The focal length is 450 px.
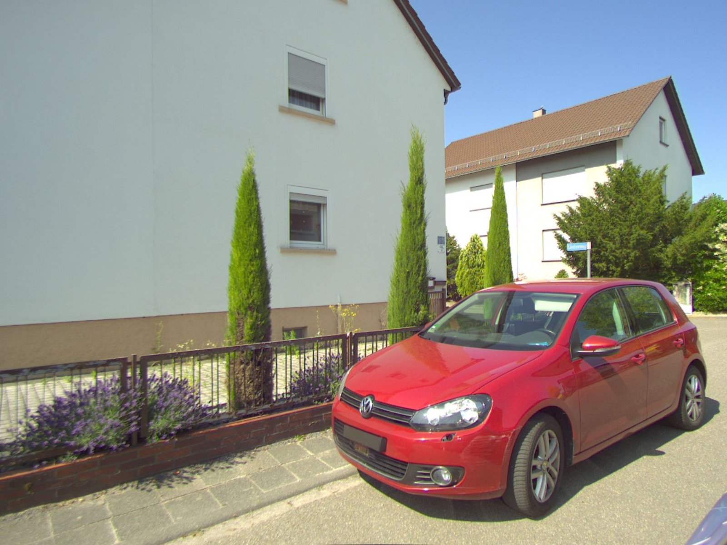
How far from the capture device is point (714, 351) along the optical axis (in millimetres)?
8501

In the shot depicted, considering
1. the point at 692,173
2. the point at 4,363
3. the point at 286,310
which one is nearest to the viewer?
the point at 4,363

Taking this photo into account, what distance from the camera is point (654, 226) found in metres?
16.4

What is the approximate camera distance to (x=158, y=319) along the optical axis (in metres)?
7.47

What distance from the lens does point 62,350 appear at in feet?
21.9

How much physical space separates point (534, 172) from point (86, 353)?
21138 mm

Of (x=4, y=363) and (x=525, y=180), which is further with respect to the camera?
(x=525, y=180)

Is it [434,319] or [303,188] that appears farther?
[303,188]

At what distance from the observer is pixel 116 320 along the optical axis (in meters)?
7.09

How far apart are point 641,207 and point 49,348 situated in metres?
17.3

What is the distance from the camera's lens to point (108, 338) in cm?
705

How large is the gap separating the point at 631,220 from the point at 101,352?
55.2 ft

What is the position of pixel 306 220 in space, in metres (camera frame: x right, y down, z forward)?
(-1.27, -1.13, 10.29)

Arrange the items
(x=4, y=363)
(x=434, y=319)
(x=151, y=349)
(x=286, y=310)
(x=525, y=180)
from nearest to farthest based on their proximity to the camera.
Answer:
(x=434, y=319) → (x=4, y=363) → (x=151, y=349) → (x=286, y=310) → (x=525, y=180)

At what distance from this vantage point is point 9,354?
630 cm

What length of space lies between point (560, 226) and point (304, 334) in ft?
56.5

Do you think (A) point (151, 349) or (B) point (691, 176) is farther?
(B) point (691, 176)

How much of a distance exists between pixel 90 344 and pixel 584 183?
20571 millimetres

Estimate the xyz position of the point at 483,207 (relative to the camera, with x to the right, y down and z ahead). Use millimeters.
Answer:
(6752, -3490, 24933)

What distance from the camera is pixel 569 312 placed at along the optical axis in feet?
11.7

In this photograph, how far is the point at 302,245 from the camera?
30.5 ft

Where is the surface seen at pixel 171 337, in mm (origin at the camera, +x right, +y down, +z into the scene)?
(-3159, 1027, 7571)

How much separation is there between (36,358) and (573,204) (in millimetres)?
18328
